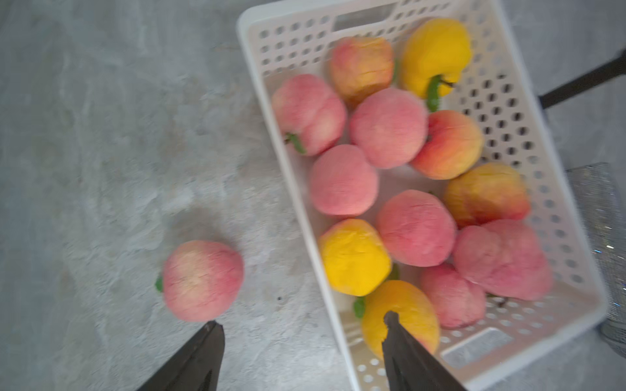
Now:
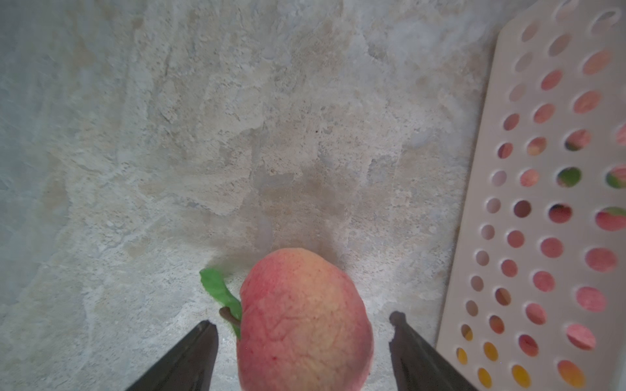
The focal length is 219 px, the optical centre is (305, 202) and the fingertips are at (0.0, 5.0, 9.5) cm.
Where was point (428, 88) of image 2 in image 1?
[237, 134]
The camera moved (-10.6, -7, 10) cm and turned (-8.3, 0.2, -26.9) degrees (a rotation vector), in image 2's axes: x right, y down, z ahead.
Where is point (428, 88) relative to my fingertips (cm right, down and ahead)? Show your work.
In image 1: (237, 134)
Lens distortion: small
Without the rotation = (237, 134) rotated by (8.3, -0.2, 26.9) degrees = (280, 72)
Disparity in x = 280 - 428 = -148 px
Pixels from centre = 280 - 305 = -25 px
Depth = (focal length × move right - pixels from centre × move ahead) / disparity = (219 × (-10.6) - (-25) × 10) / (-148) = (-2321.4 - (-250)) / (-148) = -2071.4 / (-148) = 14.0 cm
Right of the camera ≈ 7.9 cm
Down from the camera ≈ -6.8 cm
Offset = (right, down, depth) - fingertips = (7.9, -6.8, 14.0) - (0.0, 5.0, 9.5) = (7.9, -11.8, 4.5) cm
Would closing now pinch that exact spot? no
